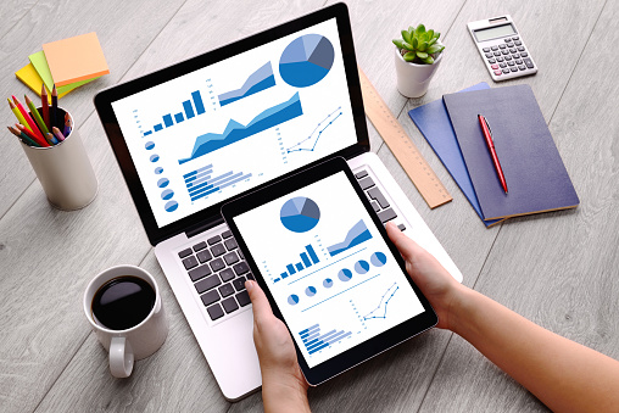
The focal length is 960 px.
the dark purple notebook at pixel 512,151 camera depth: 1264mm
the tablet at pixel 327,269 z-depth: 1106mm
the white coffee mug at pixel 133,335 depth value: 1049mm
the laptop keyboard at pixel 232,267 depth estimate: 1133mm
